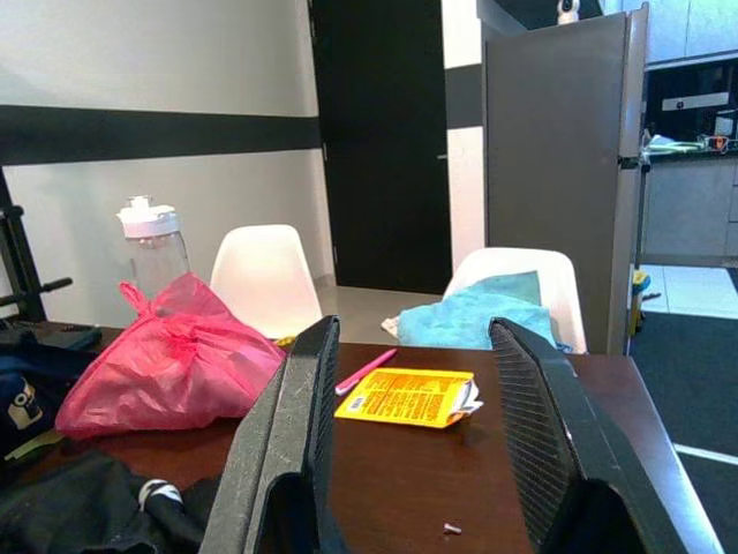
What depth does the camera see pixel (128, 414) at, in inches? It's roughly 18.7 in from the lens.
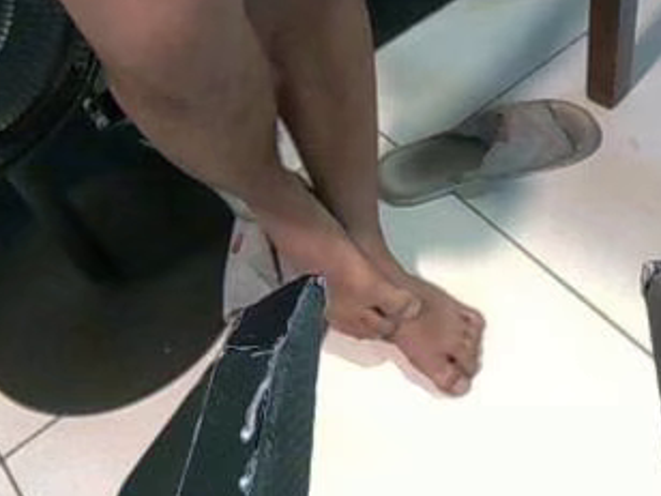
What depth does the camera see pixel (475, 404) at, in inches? It's roughly 33.4 in from the lens.
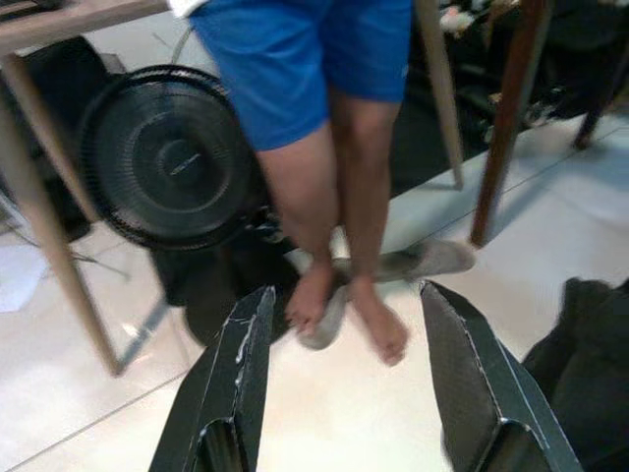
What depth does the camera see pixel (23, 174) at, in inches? It's roughly 25.4 in from the lens.
